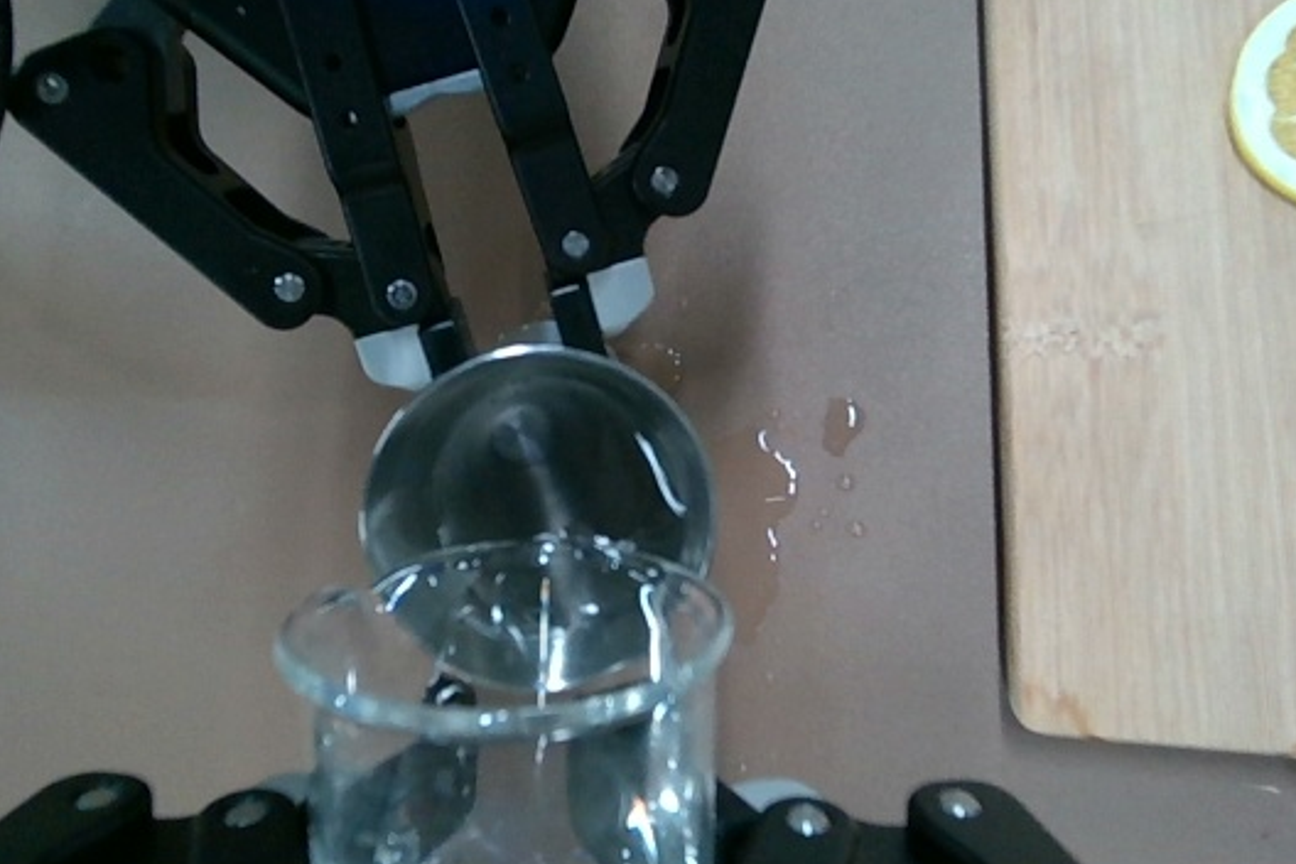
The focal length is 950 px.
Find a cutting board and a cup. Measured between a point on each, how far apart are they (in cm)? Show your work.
Cutting board: at (1194, 330), depth: about 22.0 cm
Cup: at (514, 803), depth: about 10.5 cm
Difference in the image plane: about 15.8 cm
Depth difference = 22.0 - 10.5 = 11.5 cm
Distance = sqrt(difference in the image plane^2 + depth difference^2) = sqrt(15.8^2 + 11.5^2) = 19.5 cm
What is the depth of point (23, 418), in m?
0.350
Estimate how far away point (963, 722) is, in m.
0.234
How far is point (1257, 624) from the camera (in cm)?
20.5
